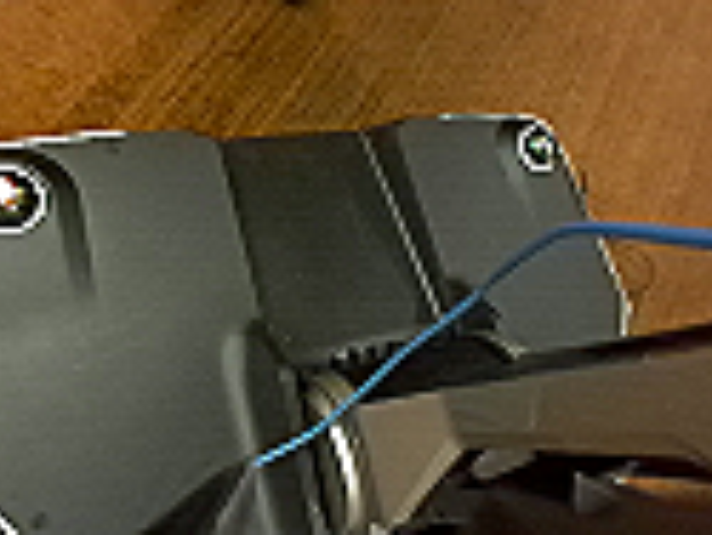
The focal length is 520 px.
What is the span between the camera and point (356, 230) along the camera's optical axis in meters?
0.53

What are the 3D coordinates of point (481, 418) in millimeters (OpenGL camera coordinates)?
(59, -72, -249)

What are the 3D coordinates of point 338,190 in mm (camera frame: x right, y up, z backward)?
(-19, 82, -547)

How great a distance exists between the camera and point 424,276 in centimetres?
53.3

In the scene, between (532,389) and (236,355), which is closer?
(532,389)

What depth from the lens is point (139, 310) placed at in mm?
395

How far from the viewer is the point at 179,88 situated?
695mm

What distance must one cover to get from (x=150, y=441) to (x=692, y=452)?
0.34 metres

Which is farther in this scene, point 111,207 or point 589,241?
point 589,241

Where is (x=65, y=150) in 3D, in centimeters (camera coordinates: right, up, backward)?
(-23.7, 9.5, -40.9)

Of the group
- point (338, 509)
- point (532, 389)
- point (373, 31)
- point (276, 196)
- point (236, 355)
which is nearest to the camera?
point (532, 389)

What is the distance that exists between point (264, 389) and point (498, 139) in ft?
1.33

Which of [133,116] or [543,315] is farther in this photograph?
[133,116]

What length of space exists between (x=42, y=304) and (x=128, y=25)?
500 mm

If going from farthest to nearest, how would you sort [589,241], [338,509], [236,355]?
[589,241], [236,355], [338,509]

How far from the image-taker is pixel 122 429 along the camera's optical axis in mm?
370

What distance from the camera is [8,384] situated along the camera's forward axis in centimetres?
35.2

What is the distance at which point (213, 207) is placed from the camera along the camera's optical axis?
1.442ft

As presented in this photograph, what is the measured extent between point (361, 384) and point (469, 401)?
0.13 m

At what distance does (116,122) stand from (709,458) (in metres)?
0.71

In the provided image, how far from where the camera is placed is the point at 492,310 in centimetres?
51.5

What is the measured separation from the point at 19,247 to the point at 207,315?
5.81 inches

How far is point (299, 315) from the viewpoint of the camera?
0.46 metres
